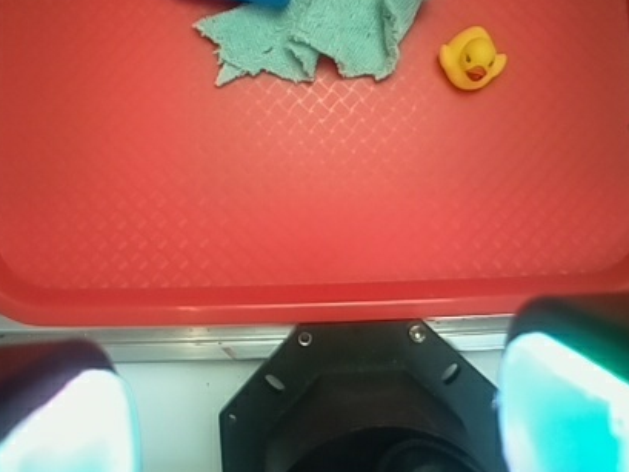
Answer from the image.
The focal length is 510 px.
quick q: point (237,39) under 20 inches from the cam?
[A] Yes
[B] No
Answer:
[A]
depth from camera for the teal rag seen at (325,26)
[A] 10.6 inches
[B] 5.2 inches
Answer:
[A]
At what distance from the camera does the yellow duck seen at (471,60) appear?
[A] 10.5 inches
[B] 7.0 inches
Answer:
[A]
